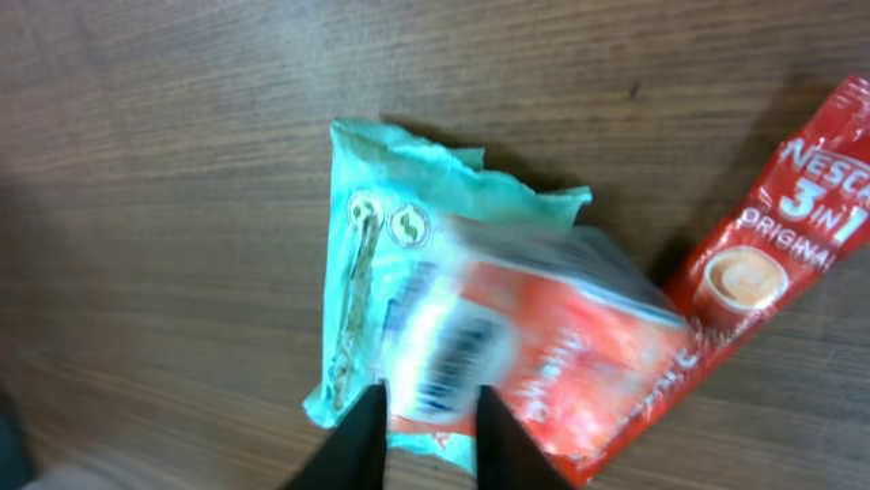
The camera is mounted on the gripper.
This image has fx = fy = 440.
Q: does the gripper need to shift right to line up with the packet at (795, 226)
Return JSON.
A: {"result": true}
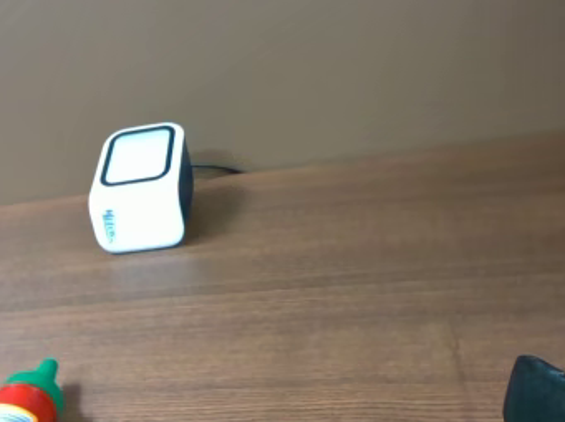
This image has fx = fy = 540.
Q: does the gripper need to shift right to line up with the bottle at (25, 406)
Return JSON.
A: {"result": false}
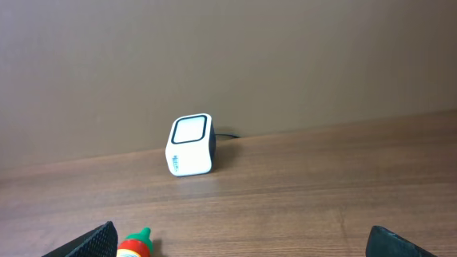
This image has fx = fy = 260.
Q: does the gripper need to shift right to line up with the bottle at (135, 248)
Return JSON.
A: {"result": false}
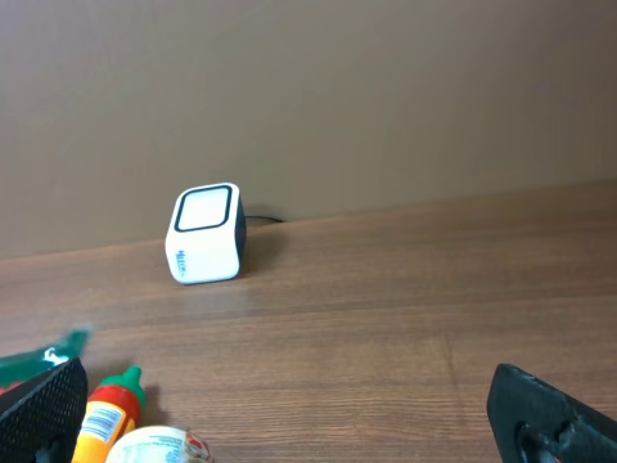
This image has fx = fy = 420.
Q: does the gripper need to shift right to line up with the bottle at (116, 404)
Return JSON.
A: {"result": false}
